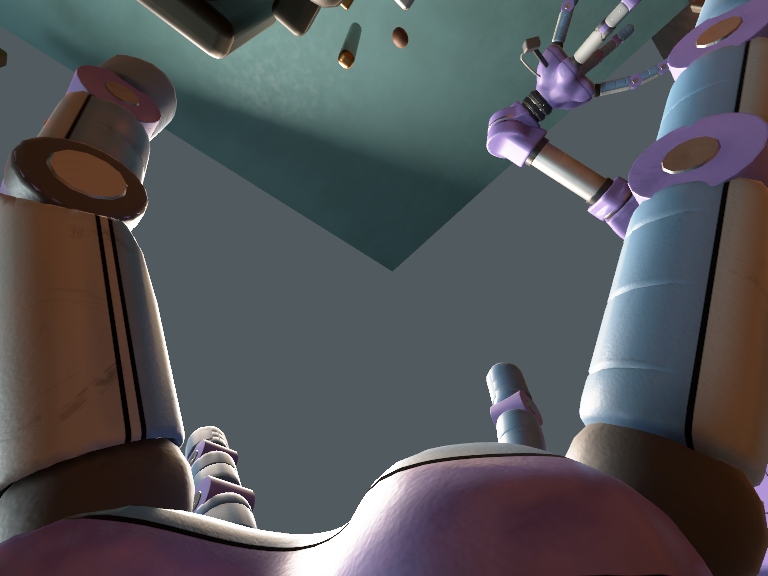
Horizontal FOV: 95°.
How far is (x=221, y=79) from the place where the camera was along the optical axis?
8.663 ft

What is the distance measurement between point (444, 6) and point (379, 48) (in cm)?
49.5

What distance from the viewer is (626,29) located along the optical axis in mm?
705

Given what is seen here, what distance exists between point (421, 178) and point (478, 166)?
1.669 feet

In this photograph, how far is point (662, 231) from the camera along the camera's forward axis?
63mm

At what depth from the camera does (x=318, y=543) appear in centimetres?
4.8

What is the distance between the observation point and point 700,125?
0.07 metres

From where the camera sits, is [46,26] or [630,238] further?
[46,26]

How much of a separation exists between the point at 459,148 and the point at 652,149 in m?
3.21

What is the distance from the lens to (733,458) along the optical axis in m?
0.04

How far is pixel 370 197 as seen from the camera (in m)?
3.33

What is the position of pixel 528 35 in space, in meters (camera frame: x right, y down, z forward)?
(1.010, -1.765, 2.467)

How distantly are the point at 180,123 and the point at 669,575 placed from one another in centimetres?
355.1

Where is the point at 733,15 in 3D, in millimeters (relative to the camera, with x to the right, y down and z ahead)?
(82, -64, 82)

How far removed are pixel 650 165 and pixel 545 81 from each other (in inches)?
29.75

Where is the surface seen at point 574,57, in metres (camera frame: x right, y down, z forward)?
(0.336, -0.406, 0.622)

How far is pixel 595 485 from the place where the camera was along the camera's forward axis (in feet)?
0.10

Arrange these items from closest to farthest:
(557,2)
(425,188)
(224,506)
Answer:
1. (224,506)
2. (557,2)
3. (425,188)

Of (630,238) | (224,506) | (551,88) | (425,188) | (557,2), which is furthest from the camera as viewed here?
(425,188)

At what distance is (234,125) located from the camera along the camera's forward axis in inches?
112.94

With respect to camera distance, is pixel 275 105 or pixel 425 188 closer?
pixel 275 105

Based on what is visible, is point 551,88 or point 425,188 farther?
point 425,188

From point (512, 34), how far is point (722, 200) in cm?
309.1
